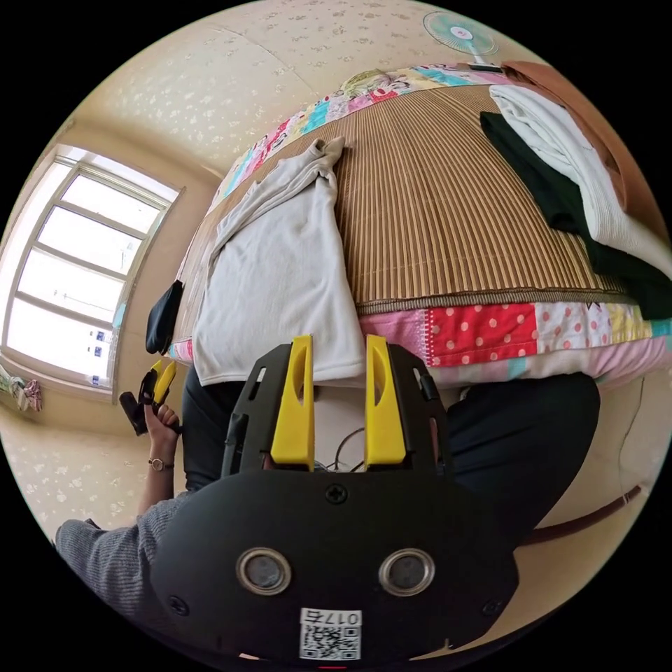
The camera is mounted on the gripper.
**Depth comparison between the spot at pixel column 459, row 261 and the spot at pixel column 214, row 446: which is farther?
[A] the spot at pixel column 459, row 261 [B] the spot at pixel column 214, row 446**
[B]

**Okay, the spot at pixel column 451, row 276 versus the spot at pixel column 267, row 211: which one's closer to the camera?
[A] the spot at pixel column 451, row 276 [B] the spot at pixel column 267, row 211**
[A]

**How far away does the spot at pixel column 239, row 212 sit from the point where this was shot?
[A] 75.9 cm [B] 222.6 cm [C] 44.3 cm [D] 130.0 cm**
[C]

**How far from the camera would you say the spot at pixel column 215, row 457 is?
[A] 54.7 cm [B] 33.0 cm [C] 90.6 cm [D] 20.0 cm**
[B]

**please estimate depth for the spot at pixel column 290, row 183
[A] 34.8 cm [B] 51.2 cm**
[A]

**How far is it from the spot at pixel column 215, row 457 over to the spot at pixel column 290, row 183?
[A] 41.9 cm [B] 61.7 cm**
[B]

